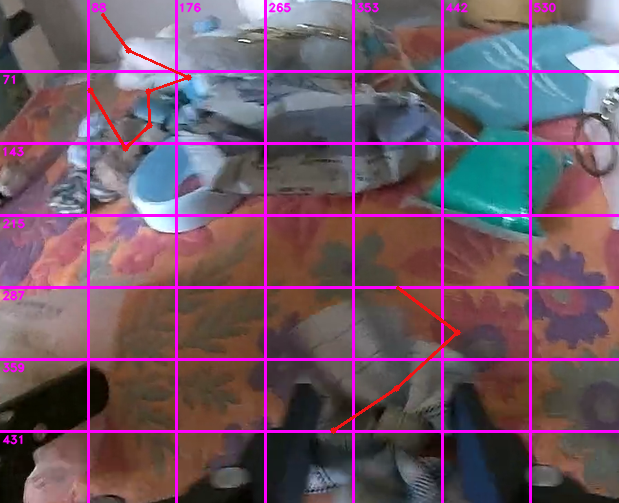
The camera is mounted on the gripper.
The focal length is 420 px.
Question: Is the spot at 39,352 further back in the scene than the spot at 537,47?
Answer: no

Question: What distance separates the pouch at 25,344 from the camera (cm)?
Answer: 12.9 centimeters

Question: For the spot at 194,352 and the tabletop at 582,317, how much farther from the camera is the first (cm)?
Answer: 3.0 centimeters

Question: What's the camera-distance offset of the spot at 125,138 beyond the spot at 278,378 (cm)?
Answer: 8.3 centimeters

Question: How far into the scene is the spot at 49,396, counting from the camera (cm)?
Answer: 11.6 centimeters

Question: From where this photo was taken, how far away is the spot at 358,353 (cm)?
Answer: 13.0 centimeters

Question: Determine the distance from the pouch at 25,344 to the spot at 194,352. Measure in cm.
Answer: 6.8 centimeters

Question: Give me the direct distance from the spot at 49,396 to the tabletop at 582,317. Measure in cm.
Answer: 18.7 centimeters

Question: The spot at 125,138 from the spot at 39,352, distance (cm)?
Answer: 13.8 centimeters

